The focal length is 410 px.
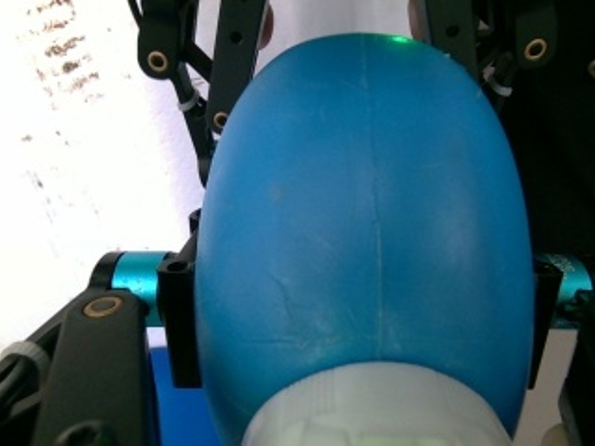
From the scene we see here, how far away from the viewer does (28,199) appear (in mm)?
288

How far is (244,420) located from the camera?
0.219 ft

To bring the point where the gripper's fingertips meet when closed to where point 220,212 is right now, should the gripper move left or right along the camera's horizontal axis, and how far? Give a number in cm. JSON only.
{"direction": "left", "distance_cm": 2.5}

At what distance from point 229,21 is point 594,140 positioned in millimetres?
331

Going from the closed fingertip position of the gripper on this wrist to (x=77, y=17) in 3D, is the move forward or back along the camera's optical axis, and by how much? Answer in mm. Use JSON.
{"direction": "forward", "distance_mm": 128}

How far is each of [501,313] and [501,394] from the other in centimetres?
1.3

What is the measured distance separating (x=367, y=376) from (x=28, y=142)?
0.976 feet

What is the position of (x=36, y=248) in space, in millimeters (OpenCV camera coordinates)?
(-194, 19, 302)

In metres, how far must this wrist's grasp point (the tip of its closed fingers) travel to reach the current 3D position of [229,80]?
0.058

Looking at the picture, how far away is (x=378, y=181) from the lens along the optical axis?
0.216 feet

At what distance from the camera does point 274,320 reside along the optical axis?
0.210 feet

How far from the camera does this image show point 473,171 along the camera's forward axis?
68mm

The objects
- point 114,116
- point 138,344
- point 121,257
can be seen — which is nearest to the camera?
point 138,344

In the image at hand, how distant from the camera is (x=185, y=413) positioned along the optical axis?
0.823 ft

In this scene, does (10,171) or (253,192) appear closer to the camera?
(253,192)

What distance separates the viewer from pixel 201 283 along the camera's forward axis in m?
0.074

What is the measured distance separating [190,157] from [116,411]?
228 mm

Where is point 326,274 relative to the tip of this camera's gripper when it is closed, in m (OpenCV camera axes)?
(-0.007, 0.001, -0.049)

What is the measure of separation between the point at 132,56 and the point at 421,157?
234 millimetres

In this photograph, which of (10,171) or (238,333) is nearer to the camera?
(238,333)

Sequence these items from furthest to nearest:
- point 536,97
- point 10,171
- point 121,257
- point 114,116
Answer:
point 536,97 > point 10,171 > point 114,116 > point 121,257

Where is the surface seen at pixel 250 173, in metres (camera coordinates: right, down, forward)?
(-0.008, -0.009, 0.070)

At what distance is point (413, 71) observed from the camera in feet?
0.237

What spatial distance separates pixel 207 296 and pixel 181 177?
0.213 m

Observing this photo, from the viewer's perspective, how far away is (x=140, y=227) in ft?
0.946

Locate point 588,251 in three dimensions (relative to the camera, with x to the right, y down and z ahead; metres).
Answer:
(0.260, 0.026, 0.352)

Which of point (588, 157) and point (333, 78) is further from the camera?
point (588, 157)
